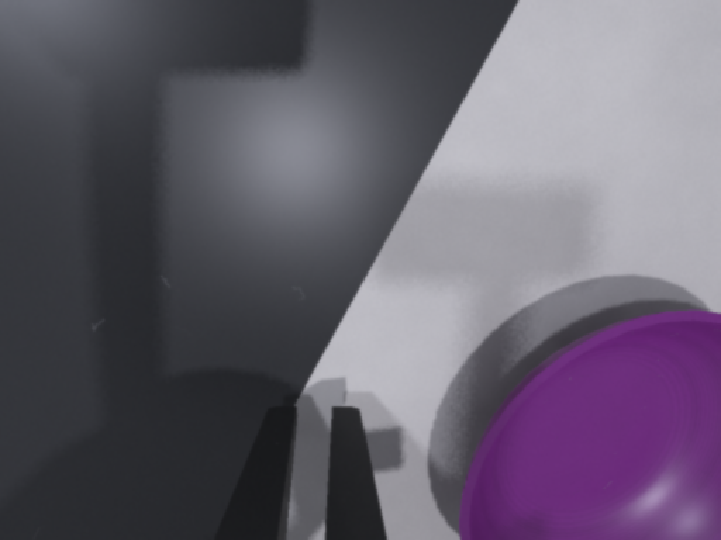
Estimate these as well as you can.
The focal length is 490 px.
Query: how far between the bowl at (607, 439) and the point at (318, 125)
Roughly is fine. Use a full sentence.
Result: The distance separating the bowl at (607, 439) and the point at (318, 125) is roughly 14 centimeters.
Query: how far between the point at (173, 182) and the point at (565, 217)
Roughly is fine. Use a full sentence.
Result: The distance separating the point at (173, 182) and the point at (565, 217) is roughly 11 centimeters.
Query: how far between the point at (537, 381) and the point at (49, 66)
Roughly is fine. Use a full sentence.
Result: The distance separating the point at (537, 381) and the point at (49, 66) is roughly 14 centimeters.
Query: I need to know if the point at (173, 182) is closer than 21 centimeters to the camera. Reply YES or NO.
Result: YES
